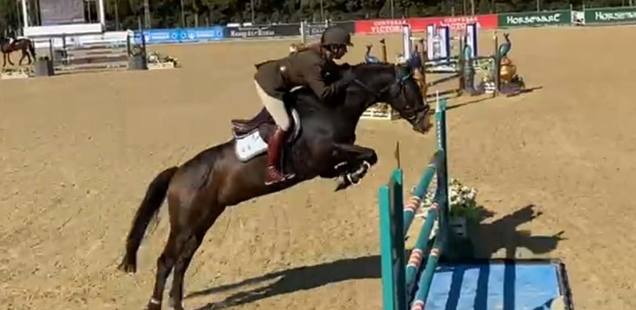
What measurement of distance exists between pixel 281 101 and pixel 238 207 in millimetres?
3746

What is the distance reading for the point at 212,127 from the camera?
14.1 metres

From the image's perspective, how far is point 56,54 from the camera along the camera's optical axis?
32.3 m

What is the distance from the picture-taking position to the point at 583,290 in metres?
5.80

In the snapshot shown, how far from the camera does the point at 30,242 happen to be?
314 inches

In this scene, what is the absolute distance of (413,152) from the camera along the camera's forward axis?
1136cm

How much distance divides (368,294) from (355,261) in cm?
85

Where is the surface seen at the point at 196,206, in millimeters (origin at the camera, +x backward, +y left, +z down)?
(-5574, 785, 329)

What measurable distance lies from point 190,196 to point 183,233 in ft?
0.85

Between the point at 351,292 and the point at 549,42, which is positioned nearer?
the point at 351,292

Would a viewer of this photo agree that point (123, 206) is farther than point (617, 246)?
Yes

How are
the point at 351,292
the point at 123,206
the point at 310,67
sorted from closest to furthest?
the point at 310,67, the point at 351,292, the point at 123,206

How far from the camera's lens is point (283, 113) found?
17.1ft

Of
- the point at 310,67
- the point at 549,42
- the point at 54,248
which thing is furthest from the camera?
the point at 549,42

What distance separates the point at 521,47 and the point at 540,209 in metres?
22.3

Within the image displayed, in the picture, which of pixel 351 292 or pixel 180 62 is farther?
pixel 180 62

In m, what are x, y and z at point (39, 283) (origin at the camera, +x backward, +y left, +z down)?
(-6.81, 2.17, 1.00)

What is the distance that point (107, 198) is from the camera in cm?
949

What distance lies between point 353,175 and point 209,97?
13.9m

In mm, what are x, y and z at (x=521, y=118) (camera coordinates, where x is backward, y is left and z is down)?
(-13557, -3266, -578)

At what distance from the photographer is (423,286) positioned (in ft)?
16.0

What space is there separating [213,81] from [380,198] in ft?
66.0

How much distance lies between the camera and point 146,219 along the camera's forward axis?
18.7 ft
